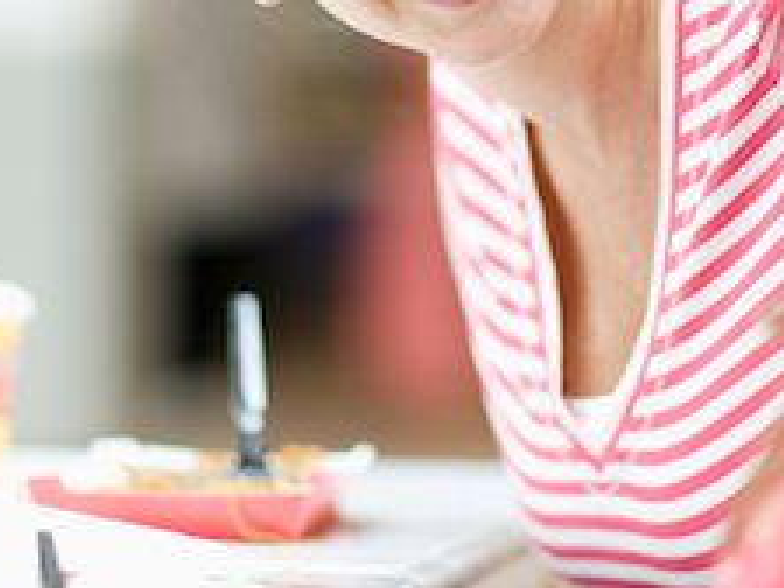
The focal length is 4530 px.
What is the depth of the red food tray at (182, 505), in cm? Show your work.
Endpoints: (33, 501), (337, 505)
Physical size ≈ 13.9 cm
Apparent size = √((337 - 33)² + (505 - 501)²) = 304 px
Depth = focal length × physical size / apparent size = 4530 × 13.9 / 304 = 207.1 cm
